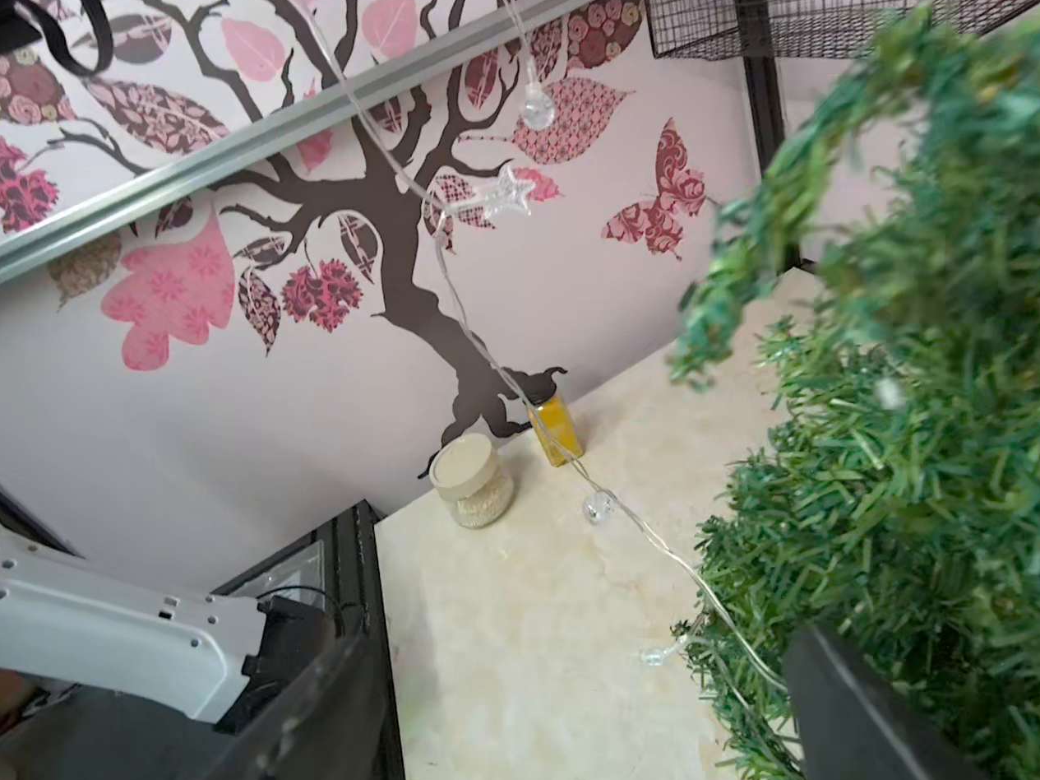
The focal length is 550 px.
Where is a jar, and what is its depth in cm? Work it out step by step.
Location: (474, 484)
Edge pixels: (450, 442), (494, 519)
Size in the image = √((494 - 450)² + (519 - 442)²) = 89 px
Physical size ≈ 10.1 cm
Depth = focal length × physical size / size in the image = 550 × 10.1 / 89 = 62.4 cm
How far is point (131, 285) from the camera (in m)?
0.585
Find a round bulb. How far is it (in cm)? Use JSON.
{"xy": [540, 110], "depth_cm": 68.7}
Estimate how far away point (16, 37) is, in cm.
25.4
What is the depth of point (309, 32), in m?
0.565
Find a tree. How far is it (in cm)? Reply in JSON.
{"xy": [978, 511], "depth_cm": 15.2}
